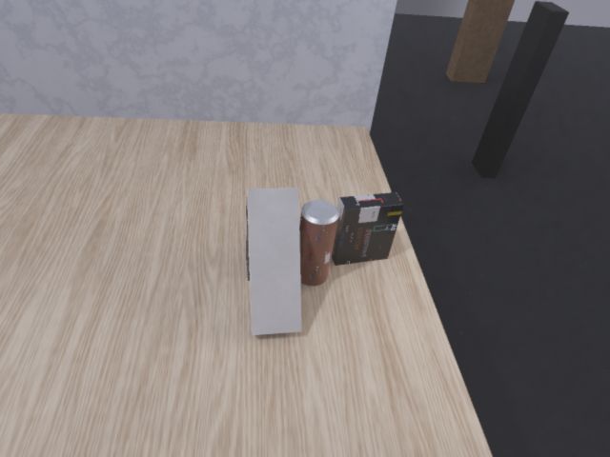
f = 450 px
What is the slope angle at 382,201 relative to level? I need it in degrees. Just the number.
2
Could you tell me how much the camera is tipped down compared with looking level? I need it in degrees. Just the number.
41
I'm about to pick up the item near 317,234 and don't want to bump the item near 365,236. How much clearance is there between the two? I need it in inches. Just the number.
0.8
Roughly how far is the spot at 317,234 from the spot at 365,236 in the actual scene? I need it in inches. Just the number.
4.5
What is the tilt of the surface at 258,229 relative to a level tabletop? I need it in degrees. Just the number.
53
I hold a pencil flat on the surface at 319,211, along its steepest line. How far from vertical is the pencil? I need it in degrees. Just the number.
90
